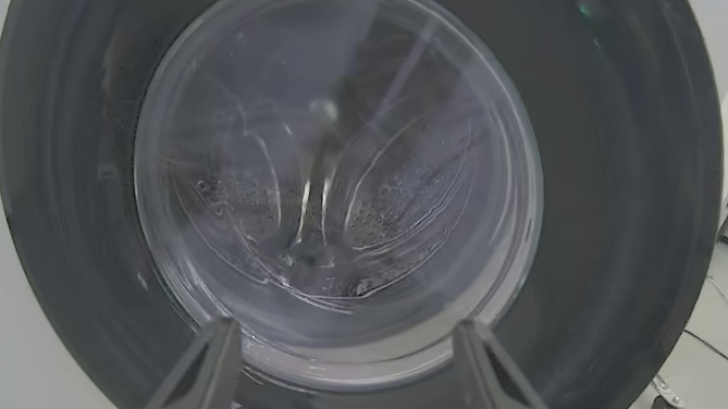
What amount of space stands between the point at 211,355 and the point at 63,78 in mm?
348

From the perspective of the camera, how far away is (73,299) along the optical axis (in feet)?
1.305

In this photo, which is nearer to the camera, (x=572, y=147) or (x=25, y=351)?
(x=572, y=147)

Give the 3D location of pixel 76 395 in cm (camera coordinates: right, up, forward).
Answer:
(-26.2, -17.4, 45.9)

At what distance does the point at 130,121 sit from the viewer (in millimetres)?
405

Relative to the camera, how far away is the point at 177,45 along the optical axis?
38.1cm

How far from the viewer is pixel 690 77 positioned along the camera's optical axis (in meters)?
0.275

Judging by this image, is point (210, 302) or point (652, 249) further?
point (210, 302)

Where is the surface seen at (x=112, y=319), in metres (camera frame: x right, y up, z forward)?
(-0.196, -0.090, 0.404)

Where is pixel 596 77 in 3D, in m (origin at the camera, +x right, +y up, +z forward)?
(0.124, 0.066, 0.295)

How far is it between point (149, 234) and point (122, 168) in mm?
55

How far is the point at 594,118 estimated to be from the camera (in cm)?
30.2

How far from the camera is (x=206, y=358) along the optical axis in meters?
0.090

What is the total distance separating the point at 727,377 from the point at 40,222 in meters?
1.705

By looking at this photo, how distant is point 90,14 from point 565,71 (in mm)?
294

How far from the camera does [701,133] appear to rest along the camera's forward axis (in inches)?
11.02

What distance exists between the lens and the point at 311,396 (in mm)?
400

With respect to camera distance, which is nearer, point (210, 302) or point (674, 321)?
point (674, 321)

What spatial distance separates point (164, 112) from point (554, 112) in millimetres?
274

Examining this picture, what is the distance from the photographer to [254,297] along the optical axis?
45.5 cm

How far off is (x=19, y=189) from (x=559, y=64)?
0.367 meters
